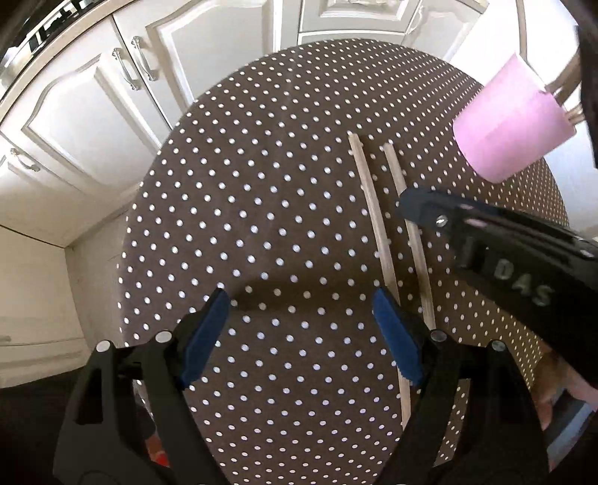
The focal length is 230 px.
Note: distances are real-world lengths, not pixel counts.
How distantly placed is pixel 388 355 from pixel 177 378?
115 millimetres

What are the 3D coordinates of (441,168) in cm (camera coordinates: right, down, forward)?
(11.1, -4.9, 15.3)

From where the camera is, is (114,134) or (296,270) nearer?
(296,270)

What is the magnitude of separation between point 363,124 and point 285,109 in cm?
5.9

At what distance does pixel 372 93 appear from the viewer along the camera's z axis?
0.546ft

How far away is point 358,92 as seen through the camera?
16.5 cm

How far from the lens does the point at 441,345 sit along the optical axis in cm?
6.4

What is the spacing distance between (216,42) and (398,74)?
438mm

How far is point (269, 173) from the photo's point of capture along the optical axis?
13.9cm

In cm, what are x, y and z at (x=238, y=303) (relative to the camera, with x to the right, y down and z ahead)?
(-3.4, 4.0, 11.9)

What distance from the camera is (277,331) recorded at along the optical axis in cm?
11.7

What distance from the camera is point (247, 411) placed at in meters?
0.103

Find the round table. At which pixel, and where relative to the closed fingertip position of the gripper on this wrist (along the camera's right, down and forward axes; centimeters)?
(261,186), offset (-2.3, -6.2, 0.6)

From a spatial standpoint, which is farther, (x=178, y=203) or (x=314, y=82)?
(x=314, y=82)

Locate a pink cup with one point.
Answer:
(504, 130)

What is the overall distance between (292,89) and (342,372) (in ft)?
0.665

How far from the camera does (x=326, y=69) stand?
17.0 centimetres

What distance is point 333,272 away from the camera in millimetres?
127

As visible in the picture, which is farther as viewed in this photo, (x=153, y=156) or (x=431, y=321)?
(x=153, y=156)
